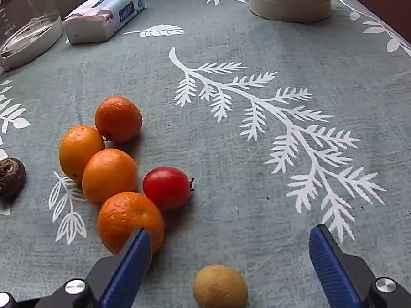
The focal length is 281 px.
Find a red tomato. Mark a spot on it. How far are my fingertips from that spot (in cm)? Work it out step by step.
Where the fingertips would meet: pixel (232, 233), depth ≈ 12.9 cm
Red tomato: pixel (167, 187), depth ≈ 16.2 cm
Ahead = object depth - fingertip depth = 16.2 - 12.9 = 3.3 cm
Right of the fingertips ≈ -3.8 cm
Down from the fingertips ≈ -1.8 cm
Straight-line distance = sqrt(ahead^2 + right^2 + down^2) = sqrt(3.3^2 + (-3.8)^2 + (-1.8)^2) = 5.3 cm
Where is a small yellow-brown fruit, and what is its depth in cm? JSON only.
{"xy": [220, 291], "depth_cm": 11.9}
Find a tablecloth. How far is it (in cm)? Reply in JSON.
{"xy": [392, 175], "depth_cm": 17.3}
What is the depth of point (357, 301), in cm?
6.9
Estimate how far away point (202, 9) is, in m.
0.40
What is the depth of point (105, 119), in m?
0.20
